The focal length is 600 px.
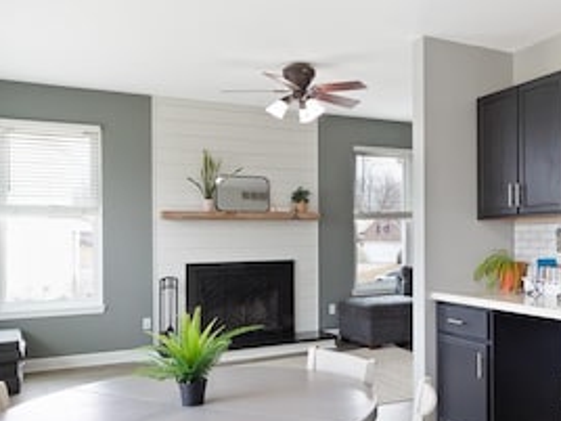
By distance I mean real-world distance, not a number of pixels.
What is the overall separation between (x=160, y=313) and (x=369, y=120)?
3.32m

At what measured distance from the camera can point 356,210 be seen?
7.38m

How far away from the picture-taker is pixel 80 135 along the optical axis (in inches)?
255

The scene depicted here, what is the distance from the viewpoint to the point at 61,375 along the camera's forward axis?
6.01 metres

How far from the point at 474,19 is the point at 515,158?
88 cm

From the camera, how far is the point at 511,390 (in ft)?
10.6

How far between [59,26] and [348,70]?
84.7 inches

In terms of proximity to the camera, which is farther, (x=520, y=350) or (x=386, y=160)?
(x=386, y=160)

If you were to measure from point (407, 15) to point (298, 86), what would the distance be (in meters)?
1.60

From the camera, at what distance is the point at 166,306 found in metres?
6.60

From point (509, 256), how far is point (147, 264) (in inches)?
155

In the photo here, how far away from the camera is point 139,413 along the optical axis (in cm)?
202

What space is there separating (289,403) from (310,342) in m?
5.07

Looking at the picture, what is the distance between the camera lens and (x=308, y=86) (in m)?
5.21

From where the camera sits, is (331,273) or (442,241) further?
(331,273)

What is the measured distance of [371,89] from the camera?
5931 mm

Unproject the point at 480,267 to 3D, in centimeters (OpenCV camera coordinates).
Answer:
(136, 38, 387)

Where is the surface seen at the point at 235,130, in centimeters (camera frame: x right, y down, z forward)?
(-43, -86, 692)

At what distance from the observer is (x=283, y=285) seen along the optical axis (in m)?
7.00

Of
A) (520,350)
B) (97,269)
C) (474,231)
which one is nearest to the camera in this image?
(520,350)

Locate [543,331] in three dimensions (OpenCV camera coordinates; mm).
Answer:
(1551, 717, 3290)

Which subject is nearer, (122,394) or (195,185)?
(122,394)

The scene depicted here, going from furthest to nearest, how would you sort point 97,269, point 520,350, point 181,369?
point 97,269 > point 520,350 > point 181,369
